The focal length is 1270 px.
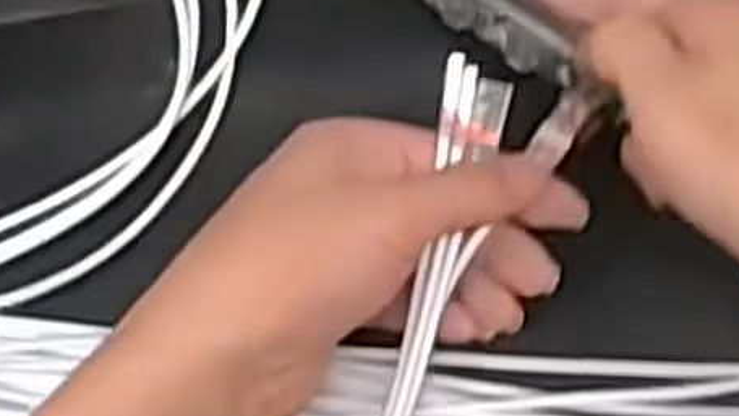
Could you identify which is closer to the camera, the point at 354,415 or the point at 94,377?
the point at 94,377

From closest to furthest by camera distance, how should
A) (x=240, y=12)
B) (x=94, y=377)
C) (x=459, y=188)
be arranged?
1. (x=94, y=377)
2. (x=459, y=188)
3. (x=240, y=12)

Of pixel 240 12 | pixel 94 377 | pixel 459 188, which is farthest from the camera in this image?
pixel 240 12

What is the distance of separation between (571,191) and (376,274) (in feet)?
0.253

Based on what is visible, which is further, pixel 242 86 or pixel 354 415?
pixel 242 86

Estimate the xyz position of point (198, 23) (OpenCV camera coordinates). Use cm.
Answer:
(-6.2, -6.8, 47.5)

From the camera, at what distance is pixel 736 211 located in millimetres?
366

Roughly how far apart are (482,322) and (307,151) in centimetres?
8.0

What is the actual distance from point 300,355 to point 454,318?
62mm

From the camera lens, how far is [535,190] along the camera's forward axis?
1.339 ft

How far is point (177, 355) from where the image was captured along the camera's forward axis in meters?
0.357

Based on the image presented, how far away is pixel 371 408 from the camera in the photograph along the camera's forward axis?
1.400 feet

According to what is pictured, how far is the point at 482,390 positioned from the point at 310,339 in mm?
72

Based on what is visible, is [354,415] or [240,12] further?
[240,12]

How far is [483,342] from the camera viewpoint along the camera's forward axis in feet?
1.361

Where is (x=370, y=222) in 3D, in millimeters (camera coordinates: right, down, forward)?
(0, 4, 383)

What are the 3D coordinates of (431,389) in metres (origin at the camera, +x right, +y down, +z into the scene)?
(0.021, 0.060, 0.420)

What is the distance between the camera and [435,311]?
41.0cm

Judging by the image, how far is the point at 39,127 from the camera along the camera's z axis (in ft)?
2.039

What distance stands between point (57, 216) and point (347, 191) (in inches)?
5.23

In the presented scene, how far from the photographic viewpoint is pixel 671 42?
39.1 centimetres

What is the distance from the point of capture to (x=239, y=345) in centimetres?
36.3

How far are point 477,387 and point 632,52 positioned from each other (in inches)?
4.76
